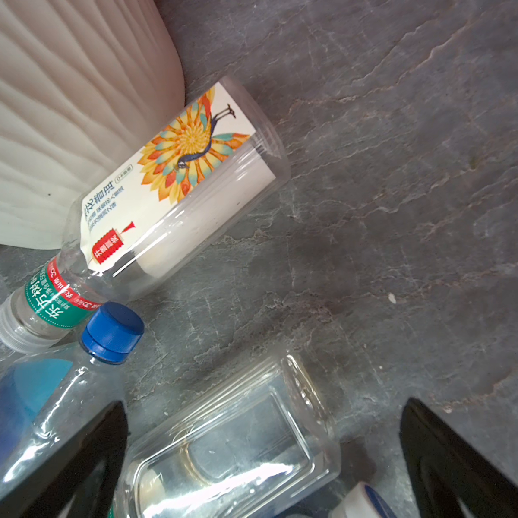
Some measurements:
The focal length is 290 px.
**If the blue-capped bottle @ column 59, row 385 is struck on the side facing toward the peacock-labelled bottle @ column 211, row 164, which way does it get knocked from the camera's view, right or left?**
left

**Scanning the picture right to left like Arabic text, which would you reach first, the peacock-labelled bottle @ column 211, row 164 or the blue-capped bottle @ column 59, row 385?**
the peacock-labelled bottle

